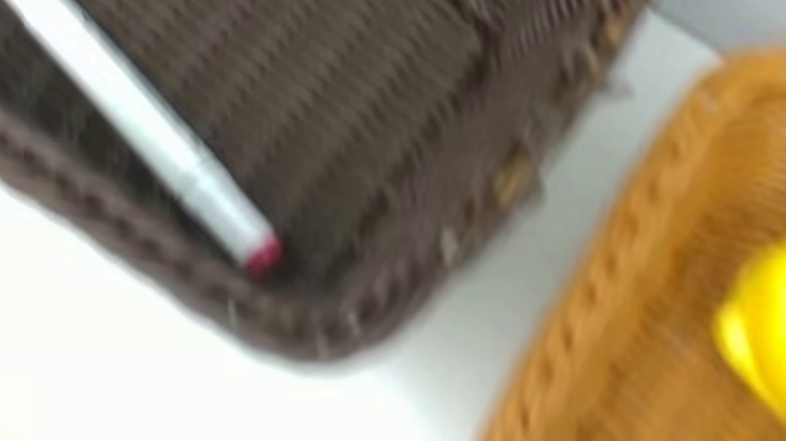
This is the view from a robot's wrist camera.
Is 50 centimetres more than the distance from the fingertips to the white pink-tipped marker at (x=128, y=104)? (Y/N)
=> Y
